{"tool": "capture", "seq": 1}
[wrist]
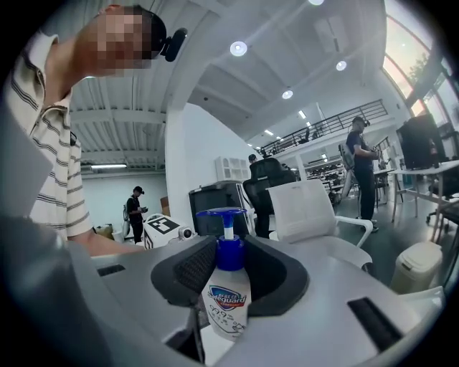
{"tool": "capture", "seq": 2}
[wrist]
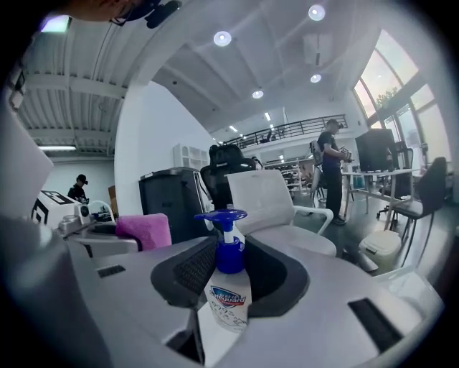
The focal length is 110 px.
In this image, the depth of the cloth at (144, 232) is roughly 0.1 metres.
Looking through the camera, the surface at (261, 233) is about 0.7 metres away.
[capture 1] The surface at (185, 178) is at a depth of 1.4 metres.
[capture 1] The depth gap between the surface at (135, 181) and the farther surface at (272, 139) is 3.1 metres.
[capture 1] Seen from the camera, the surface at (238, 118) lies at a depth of 6.2 metres.
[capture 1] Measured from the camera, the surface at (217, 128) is 3.2 metres away.
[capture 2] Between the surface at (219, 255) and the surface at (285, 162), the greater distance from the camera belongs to the surface at (285, 162).
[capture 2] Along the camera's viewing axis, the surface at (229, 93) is 5.0 metres out.
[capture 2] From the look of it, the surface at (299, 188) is 5.4 metres from the camera.
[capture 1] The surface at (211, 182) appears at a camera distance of 2.7 metres.
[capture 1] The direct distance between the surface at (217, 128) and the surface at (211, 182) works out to 1.8 metres.
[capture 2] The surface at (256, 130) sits 6.4 metres from the camera.
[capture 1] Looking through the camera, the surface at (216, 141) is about 3.1 metres away.
